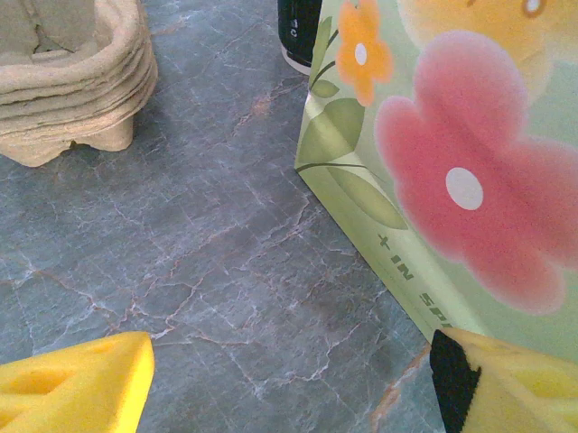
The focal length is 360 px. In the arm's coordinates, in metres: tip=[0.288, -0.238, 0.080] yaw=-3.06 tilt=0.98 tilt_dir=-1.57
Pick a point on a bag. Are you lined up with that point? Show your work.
Bag: at (433, 153)
Spot straight below the gripper: (271, 377)
Error right in the picture: about 0.039 m
Error up in the picture: about 0.050 m
Picture right, in the arm's axes = (cos(yaw), sin(yaw)) = (cos(-3.06), sin(-3.06)) = (-0.997, -0.082)
Picture up, in the arm's axes = (-sin(yaw), cos(yaw)) = (0.082, -0.997)
Move = error right * picture right + error up * picture up = 0.039 * (-0.997, -0.082) + 0.050 * (0.082, -0.997) = (-0.035, -0.053) m
Goal = tip + move = (0.288, -0.238) + (-0.035, -0.053) = (0.253, -0.291) m
Length of the move = sqrt((-0.035)^2 + (-0.053)^2) = 0.064 m
Lined up (within 0.02 m)? 0.064 >= 0.02, so no
